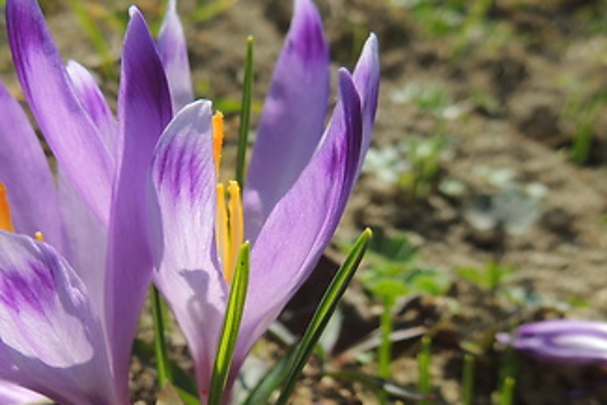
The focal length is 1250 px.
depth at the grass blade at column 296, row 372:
5.4 inches
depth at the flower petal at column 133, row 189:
5.2 inches
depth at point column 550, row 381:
8.2 inches
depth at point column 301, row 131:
6.2 inches
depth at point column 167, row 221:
5.1 inches
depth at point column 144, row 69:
5.1 inches
